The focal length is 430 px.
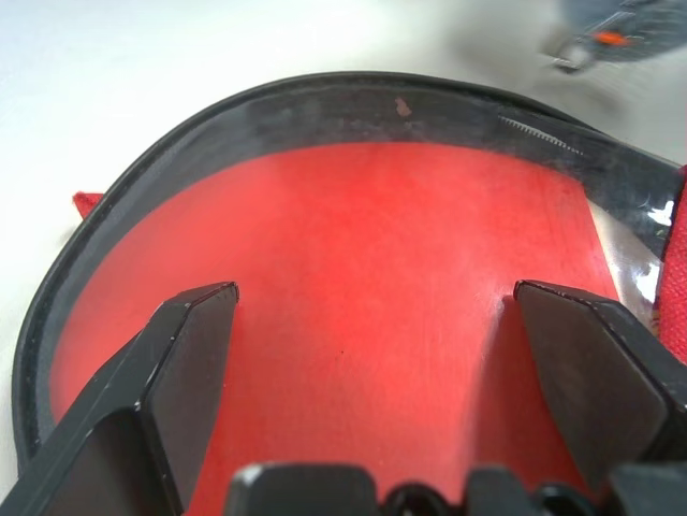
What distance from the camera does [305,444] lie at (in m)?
0.09

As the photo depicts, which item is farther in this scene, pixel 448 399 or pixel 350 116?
pixel 350 116

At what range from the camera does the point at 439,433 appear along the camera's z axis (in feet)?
0.30

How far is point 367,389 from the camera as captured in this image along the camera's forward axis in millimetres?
95

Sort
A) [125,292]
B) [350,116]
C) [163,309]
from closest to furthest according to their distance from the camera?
1. [163,309]
2. [125,292]
3. [350,116]

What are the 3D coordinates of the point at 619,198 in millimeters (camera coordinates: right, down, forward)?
(84, -19, 127)

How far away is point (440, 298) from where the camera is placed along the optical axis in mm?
106

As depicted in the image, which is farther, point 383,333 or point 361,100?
point 361,100

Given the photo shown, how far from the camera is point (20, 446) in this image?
8.3 cm

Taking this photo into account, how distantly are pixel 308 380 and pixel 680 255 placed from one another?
10.4 cm

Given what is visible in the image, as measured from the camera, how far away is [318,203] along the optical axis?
0.422ft

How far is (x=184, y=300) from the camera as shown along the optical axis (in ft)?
0.26

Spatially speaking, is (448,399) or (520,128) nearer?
(448,399)

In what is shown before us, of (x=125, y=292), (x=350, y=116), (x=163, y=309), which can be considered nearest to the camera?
(x=163, y=309)

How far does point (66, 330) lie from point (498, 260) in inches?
4.32

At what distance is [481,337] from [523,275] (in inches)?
0.94

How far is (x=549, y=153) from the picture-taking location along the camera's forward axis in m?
0.14

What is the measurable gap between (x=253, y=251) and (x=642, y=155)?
0.12 meters

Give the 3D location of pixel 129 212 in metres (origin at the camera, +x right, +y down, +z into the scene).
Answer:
(-0.061, -0.014, 0.120)

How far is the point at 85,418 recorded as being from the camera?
0.06 metres

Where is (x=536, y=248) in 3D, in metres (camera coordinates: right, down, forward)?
(0.054, -0.003, 0.118)

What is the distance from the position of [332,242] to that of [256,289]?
0.03m

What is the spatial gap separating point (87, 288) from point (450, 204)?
101mm
